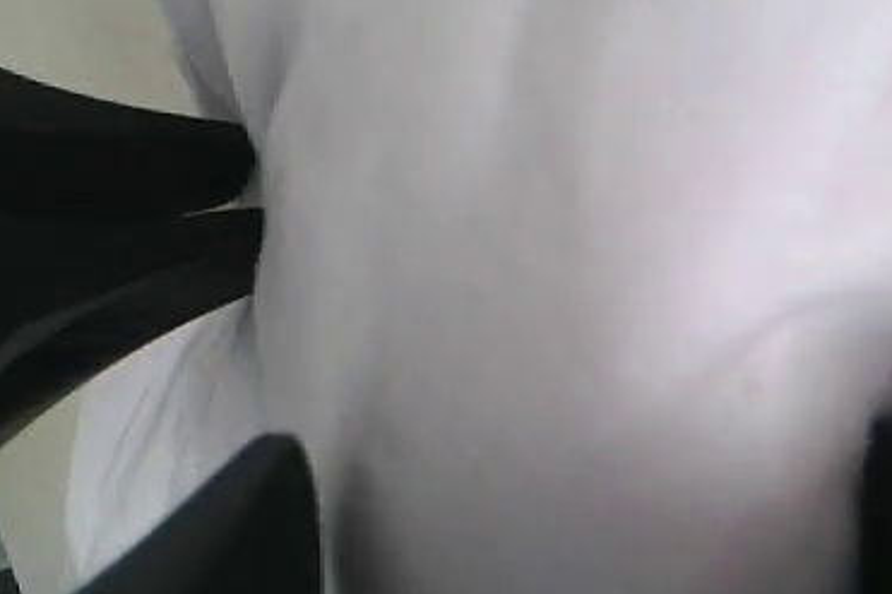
Along the gripper's own axes, the white T-shirt located at (621, 30) is offset from the fingertips by 1 mm to the right, 50 mm up and 5 mm forward.
